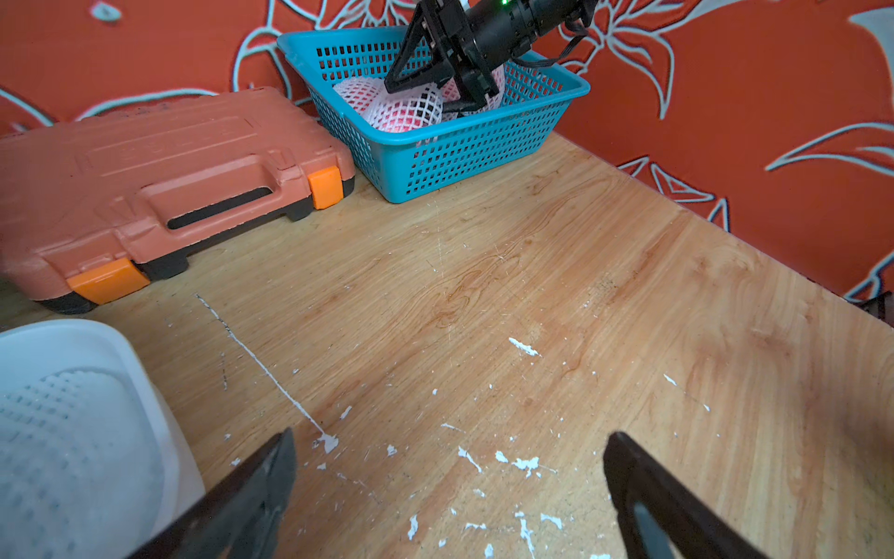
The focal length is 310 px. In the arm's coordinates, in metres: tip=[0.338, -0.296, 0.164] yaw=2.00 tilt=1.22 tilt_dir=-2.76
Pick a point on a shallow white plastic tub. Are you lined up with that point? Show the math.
Shallow white plastic tub: pixel (100, 478)
Spot straight below the gripper: (423, 517)
Gap right in the picture: about -0.195 m
Gap up in the picture: about 0.014 m
Picture right, in the arm's axes = (cos(yaw), sin(yaw)) = (cos(2.00), sin(2.00)) = (-0.416, 0.909)
Picture up, in the arm's axes = (-sin(yaw), cos(yaw)) = (-0.909, -0.416)
Move = gap right * picture right + gap up * picture up = -0.195 * (-0.416, 0.909) + 0.014 * (-0.909, -0.416) = (0.068, -0.183) m
New position = tip + move = (0.338, -0.296) + (0.068, -0.183) = (0.406, -0.479) m
Distance to move = sqrt(0.068^2 + (-0.183)^2) = 0.195 m
Lined up (within 0.02 m)? 0.195 >= 0.02, so no
